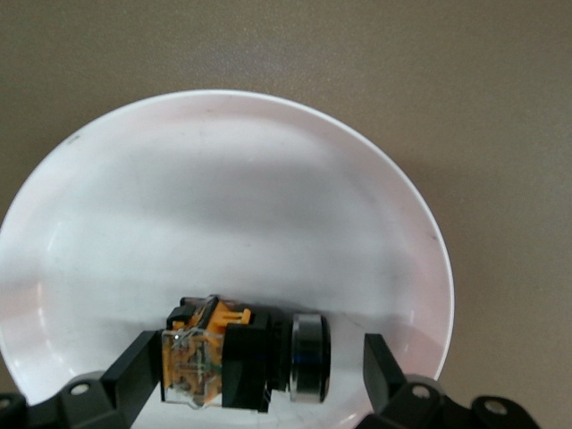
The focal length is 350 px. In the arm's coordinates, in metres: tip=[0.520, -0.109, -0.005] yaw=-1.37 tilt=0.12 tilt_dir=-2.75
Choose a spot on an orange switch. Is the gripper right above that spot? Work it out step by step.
Orange switch: pixel (234, 356)
Going straight down, the gripper lands at: (265, 341)
Offset right in the picture ≈ -0.011 m
Offset up in the picture ≈ 0.013 m (as if seen from straight overhead; perspective puts the point's pixel below the landing spot)
Picture right, in the arm's axes = (cos(yaw), sin(yaw)) = (cos(-1.37), sin(-1.37)) = (0.199, -0.980)
Picture up, in the arm's axes = (-sin(yaw), cos(yaw)) = (0.980, 0.199)
Move = offset right × picture right + offset up × picture up = -0.011 × (0.199, -0.980) + 0.013 × (0.980, 0.199) = (0.011, 0.013) m
Target = tip + move = (0.520, -0.109) + (0.011, 0.013) = (0.531, -0.096) m
Distance to move = √(0.011² + 0.013²) = 0.017 m
Lined up (within 0.02 m)? 0.017 < 0.02, so yes
